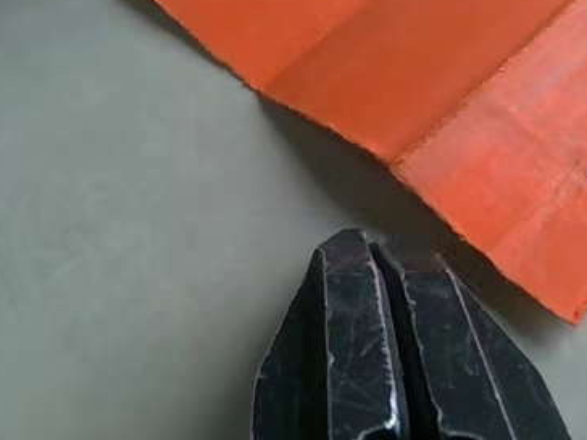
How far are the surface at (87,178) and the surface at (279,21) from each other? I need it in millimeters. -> Roughly 50mm.
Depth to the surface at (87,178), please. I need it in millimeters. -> Roughly 120mm.
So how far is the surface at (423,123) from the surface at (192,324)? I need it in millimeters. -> Roughly 53mm.
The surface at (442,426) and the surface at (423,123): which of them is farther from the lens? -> The surface at (423,123).
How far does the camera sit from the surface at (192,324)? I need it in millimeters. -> Roughly 106mm.
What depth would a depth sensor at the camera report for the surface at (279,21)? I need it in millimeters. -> Roughly 131mm.
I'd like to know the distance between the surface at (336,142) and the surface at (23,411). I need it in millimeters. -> Roughly 68mm.
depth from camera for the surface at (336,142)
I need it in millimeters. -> Roughly 116mm.
